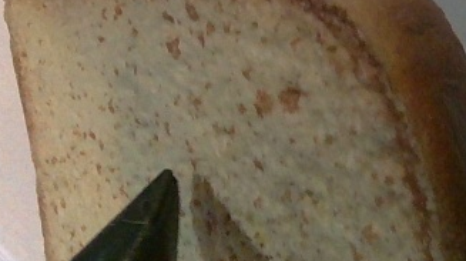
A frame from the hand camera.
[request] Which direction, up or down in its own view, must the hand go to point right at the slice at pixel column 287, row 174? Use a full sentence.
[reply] In the wrist camera image, pointing straight at the slice at pixel column 287, row 174 requires the gripper to move up.
